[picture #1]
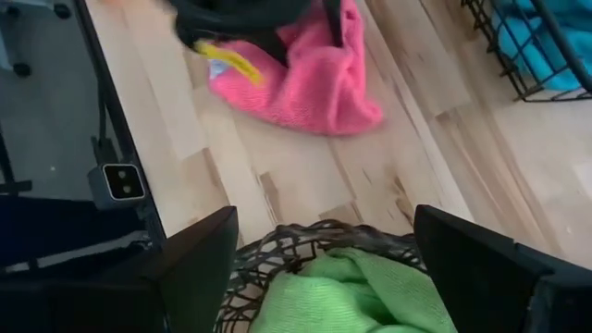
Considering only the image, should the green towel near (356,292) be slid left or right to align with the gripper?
left
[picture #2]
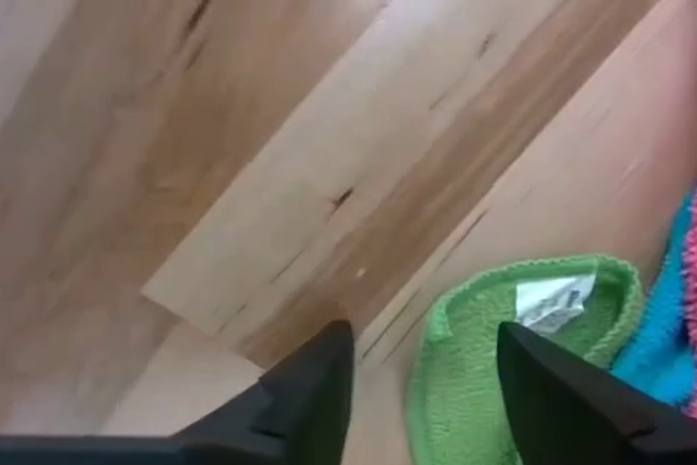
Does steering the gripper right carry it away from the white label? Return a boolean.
False
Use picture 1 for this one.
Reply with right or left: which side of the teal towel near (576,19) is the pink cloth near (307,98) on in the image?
left
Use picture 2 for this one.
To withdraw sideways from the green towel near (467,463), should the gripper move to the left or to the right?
left
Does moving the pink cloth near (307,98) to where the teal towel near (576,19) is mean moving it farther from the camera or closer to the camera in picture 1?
closer
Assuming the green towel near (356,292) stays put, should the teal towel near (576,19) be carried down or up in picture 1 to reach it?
down
